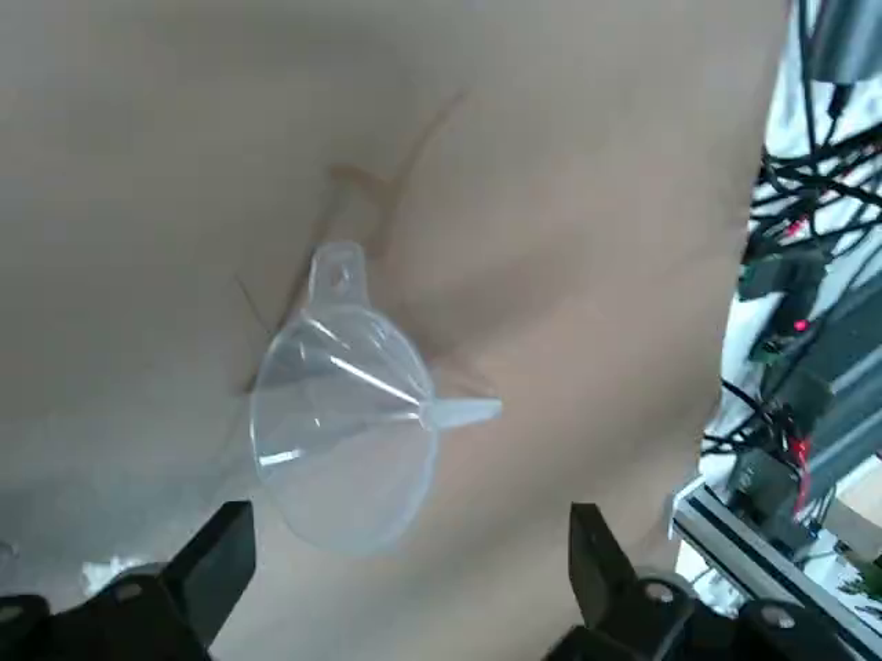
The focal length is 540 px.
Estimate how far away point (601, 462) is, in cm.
40.6
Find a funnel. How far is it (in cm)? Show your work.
Pixel: (347, 413)
Edge pixels: (261, 480), (411, 344)
Span in pixels = √((411 - 261)² + (480 - 344)²) = 202 px
Actual span ≈ 9.2 cm
Depth = focal length × actual span / span in pixels = 540 × 9.2 / 202 = 24.6 cm
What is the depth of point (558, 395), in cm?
33.3
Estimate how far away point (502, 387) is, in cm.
29.9
